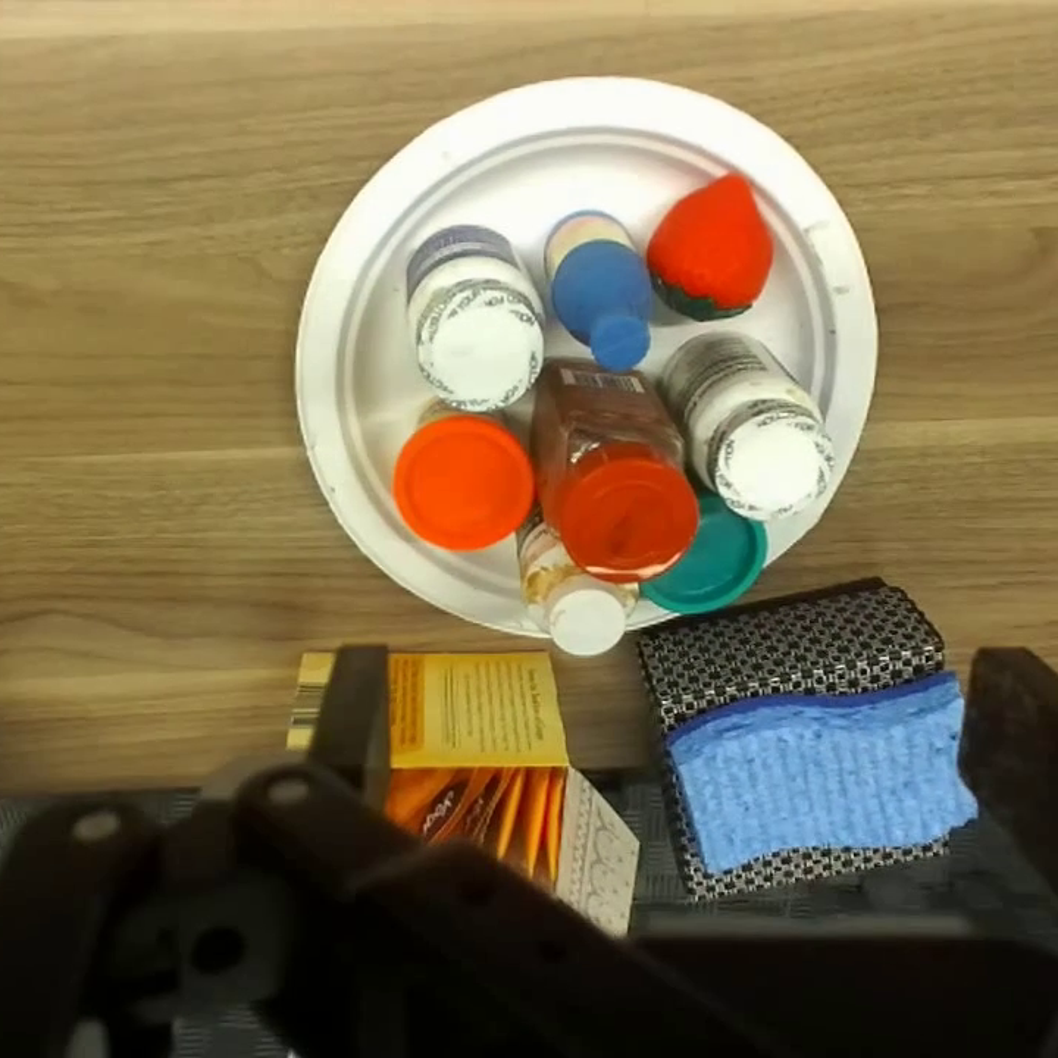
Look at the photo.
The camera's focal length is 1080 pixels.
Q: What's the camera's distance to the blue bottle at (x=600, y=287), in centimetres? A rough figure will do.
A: The blue bottle at (x=600, y=287) sits about 35 cm away.
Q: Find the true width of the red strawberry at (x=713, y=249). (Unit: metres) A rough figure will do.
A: roughly 0.04 m
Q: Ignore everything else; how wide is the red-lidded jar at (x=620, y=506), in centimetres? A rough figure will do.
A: About 5 cm, judging by the image.
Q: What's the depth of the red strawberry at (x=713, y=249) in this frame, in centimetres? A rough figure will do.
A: The red strawberry at (x=713, y=249) sits about 35 cm away.
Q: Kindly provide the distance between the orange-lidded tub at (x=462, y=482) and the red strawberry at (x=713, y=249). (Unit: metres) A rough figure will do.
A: Somewhere around 0.12 m.
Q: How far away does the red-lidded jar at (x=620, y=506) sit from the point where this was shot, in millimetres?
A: Looks like 343 mm.
